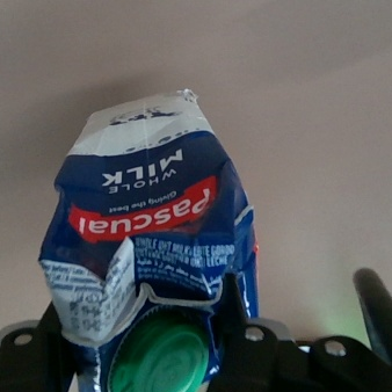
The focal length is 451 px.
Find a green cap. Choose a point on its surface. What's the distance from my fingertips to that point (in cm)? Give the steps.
Where the fingertips would meet: pixel (149, 295), depth ≈ 16.4 cm
Green cap: pixel (158, 370), depth ≈ 13.7 cm
Forward = object depth − fingertip depth = 13.7 − 16.4 = -2.7 cm
Right of the fingertips ≈ 0.4 cm
Down from the fingertips ≈ 1.4 cm
Straight-line distance = √(forward² + right² + down²) = √((-2.7)² + 0.4² + 1.4²) = 3.1 cm
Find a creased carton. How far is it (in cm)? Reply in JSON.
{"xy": [150, 222], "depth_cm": 14.6}
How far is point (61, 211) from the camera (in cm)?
15.9
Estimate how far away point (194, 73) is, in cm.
44.6
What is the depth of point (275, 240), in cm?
55.1
